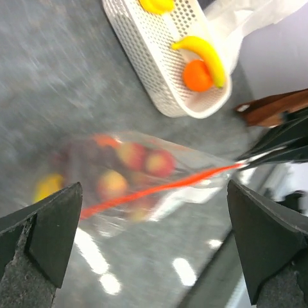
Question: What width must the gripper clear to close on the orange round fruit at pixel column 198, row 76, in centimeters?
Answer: 6 cm

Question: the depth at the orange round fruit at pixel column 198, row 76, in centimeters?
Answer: 59 cm

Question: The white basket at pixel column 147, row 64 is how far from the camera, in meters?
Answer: 0.50 m

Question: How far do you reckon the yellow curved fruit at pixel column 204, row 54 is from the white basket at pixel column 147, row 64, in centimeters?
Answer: 18 cm

